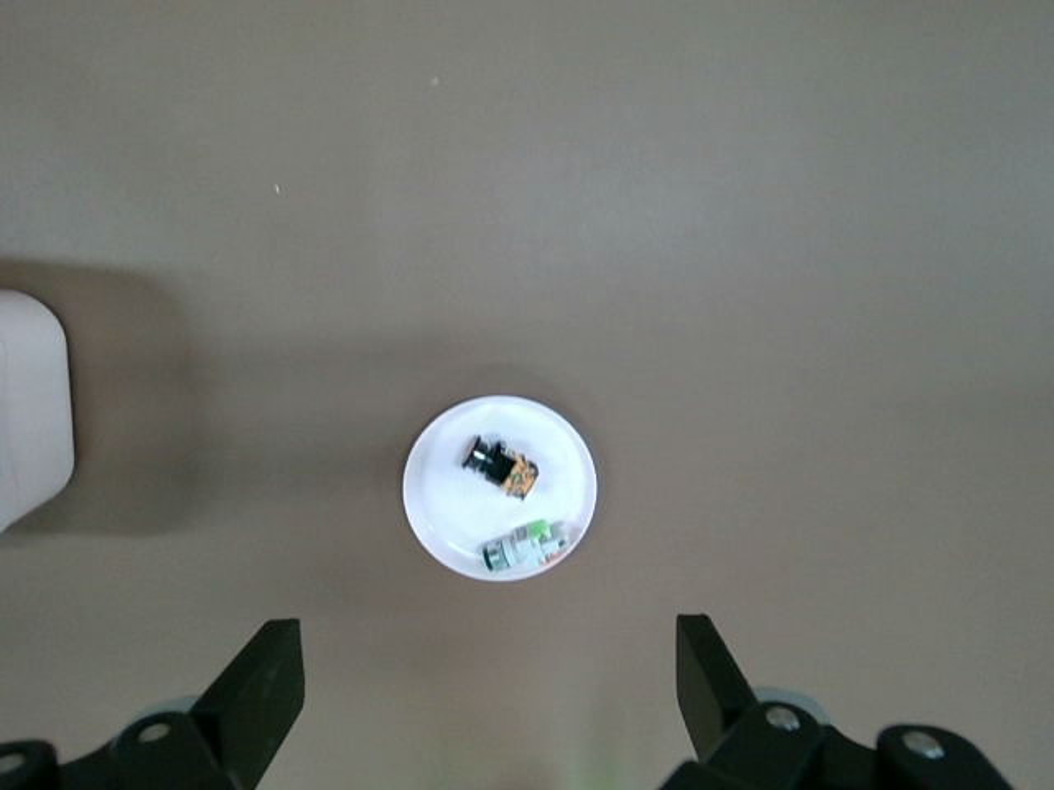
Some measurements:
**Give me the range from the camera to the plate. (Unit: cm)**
~62.1 centimeters

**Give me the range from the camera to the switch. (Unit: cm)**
~59.3 centimeters

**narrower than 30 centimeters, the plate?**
Yes

